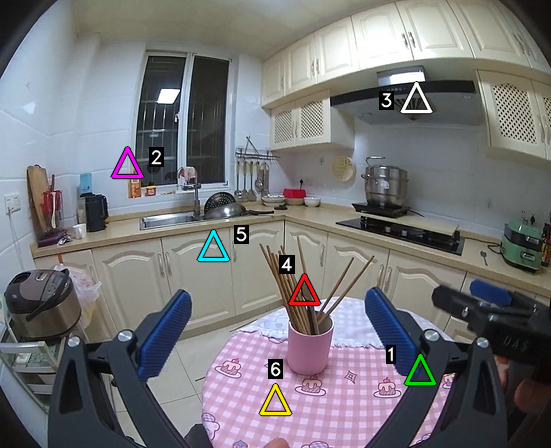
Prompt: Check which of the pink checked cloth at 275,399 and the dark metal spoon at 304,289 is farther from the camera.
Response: the dark metal spoon

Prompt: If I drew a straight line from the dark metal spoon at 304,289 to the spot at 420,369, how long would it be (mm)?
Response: approx 342 mm

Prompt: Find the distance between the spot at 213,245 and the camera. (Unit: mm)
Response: It's roughly 1249 mm from the lens.

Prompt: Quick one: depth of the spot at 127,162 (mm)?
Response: Maybe 1260 mm.

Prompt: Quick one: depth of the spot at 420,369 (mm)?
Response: The depth is 53 mm.

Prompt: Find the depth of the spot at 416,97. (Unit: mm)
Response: The spot at 416,97 sits about 738 mm away.

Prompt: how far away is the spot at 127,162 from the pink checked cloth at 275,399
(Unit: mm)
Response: The distance is about 1705 mm.

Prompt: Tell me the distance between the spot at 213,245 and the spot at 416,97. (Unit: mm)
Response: Approximately 1424 mm.

